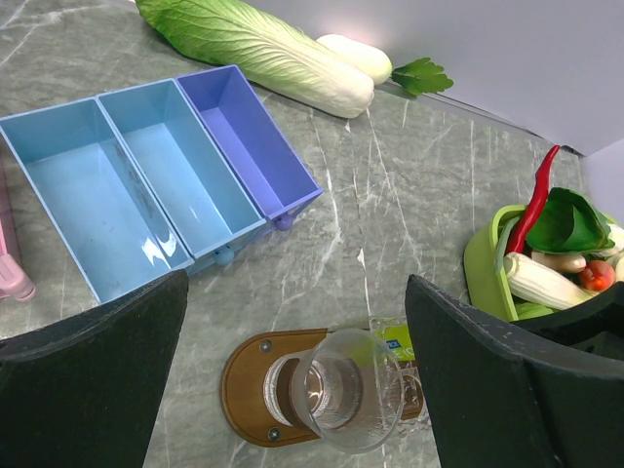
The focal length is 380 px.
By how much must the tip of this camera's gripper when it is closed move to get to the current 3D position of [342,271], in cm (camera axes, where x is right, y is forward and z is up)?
(4.4, 31.2, -2.5)

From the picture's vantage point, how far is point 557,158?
31.00 inches

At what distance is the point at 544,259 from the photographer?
536mm

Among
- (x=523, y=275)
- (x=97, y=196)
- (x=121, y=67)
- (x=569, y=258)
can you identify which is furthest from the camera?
(x=569, y=258)

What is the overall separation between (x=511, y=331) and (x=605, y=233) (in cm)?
53.8

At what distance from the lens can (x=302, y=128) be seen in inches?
20.07

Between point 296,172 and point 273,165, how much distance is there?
0.037 m

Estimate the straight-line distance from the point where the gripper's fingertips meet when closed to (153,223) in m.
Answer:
0.246

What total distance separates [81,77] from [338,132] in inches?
12.39

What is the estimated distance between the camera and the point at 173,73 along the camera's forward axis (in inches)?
17.74

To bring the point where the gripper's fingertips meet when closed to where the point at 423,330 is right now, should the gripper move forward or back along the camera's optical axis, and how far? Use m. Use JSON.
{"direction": "back", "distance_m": 0.027}

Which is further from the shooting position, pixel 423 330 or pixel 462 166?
pixel 462 166

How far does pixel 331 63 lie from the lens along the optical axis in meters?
0.474

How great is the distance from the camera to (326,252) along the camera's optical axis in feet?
1.508

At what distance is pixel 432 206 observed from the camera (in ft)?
1.866

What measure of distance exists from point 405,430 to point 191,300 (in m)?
0.272

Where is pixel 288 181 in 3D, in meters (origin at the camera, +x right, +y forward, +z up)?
(-0.025, 0.425, 0.061)

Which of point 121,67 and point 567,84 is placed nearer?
point 121,67

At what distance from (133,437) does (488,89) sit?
75.8 centimetres

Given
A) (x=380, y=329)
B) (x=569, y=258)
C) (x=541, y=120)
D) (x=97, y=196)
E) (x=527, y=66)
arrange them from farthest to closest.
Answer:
(x=541, y=120)
(x=527, y=66)
(x=569, y=258)
(x=97, y=196)
(x=380, y=329)

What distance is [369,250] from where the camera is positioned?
489 millimetres

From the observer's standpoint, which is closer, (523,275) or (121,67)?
(121,67)

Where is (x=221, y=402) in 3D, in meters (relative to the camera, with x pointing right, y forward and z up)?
(-0.079, 0.338, -0.147)

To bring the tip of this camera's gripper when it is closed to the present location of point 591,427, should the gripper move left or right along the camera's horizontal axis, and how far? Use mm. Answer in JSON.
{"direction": "right", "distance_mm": 46}

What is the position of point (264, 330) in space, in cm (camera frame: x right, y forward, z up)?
(-4.7, 39.4, -9.7)

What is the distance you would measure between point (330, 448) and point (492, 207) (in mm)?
462

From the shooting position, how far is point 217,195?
1.296 ft
